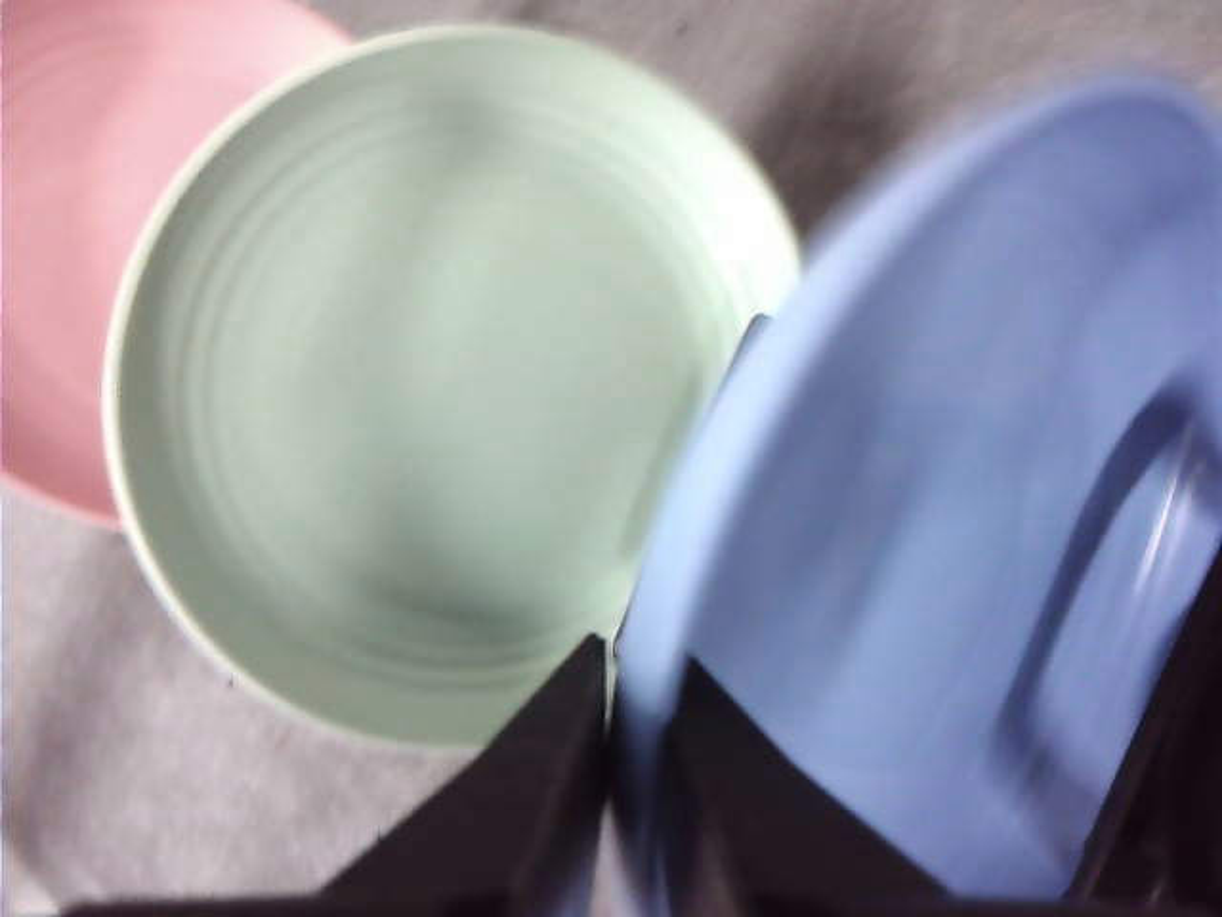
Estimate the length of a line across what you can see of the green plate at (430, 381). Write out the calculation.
True span ≈ 18.8 cm
Opposite edges: (250, 681), (580, 43)
Span in pixels = √((580 - 250)² + (681 - 43)²) = 718 px
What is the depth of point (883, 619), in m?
0.16
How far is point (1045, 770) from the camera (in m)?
0.20
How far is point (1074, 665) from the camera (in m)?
0.20
